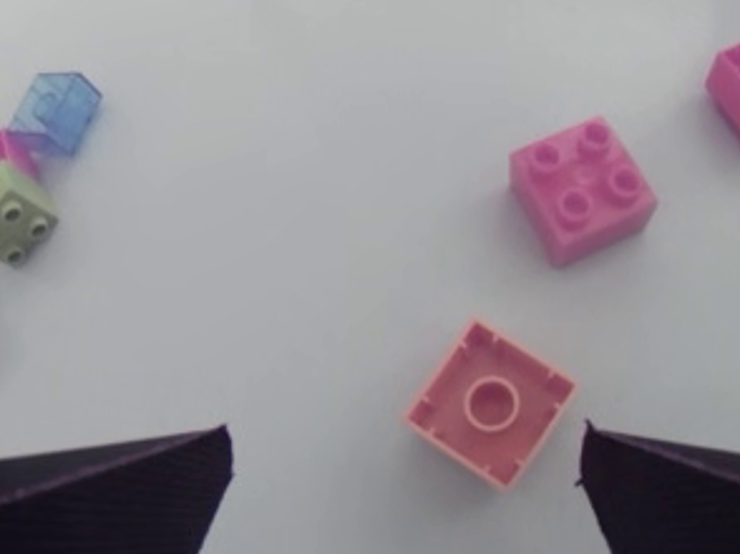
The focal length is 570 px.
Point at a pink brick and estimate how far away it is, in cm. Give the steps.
Position in the image: (487, 409)
Endpoints: (455, 456), (525, 351)
Apparent span = sqrt((525 - 455)**2 + (456 - 351)**2) = 126 px
Real span ~ 3.0 cm
Depth = focal length * real span / apparent span = 570 * 3.0 / 126 = 13.6 cm
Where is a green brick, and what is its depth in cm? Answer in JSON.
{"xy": [6, 212], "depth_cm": 17.5}
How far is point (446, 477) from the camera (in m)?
0.15
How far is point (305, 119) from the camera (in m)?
0.19
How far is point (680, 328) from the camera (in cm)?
15.0
